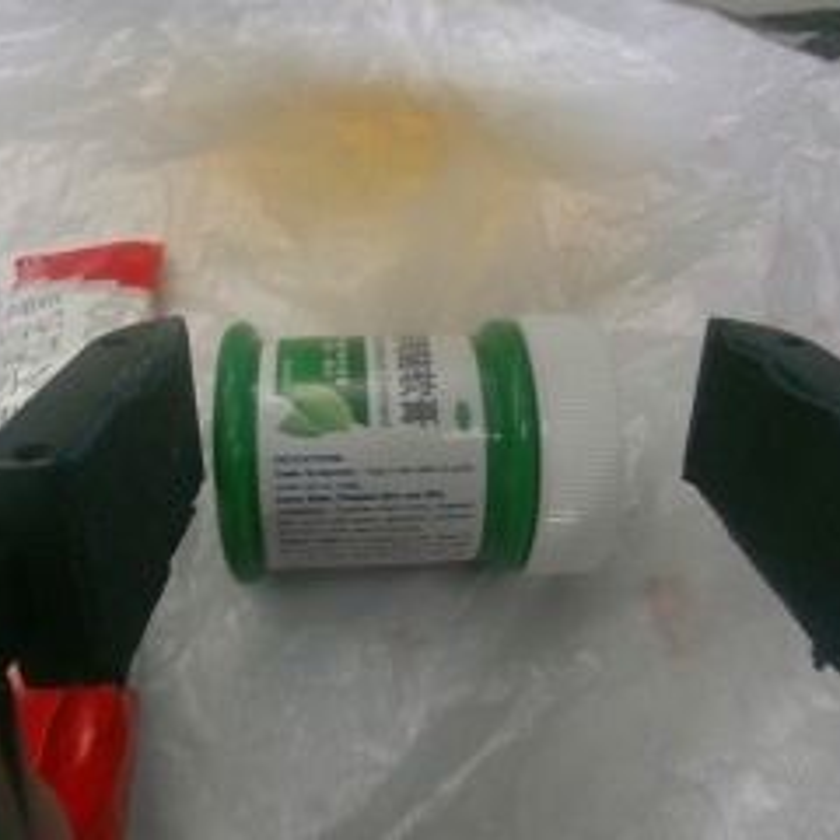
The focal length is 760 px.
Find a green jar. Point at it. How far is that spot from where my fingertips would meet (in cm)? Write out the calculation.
Where the fingertips would meet: at (440, 387), depth ≈ 10.8 cm
Green jar: at (418, 446), depth ≈ 10.4 cm
Forward = object depth - fingertip depth = 10.4 - 10.8 = -0.4 cm
Right of the fingertips ≈ -0.3 cm
Down from the fingertips ≈ 0.8 cm
Total distance = √(forward² + right² + down²) = √((-0.4)² + (-0.3)² + 0.8²) = 0.9 cm
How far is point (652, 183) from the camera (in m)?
0.182
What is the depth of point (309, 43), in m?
0.206
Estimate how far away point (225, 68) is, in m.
0.197
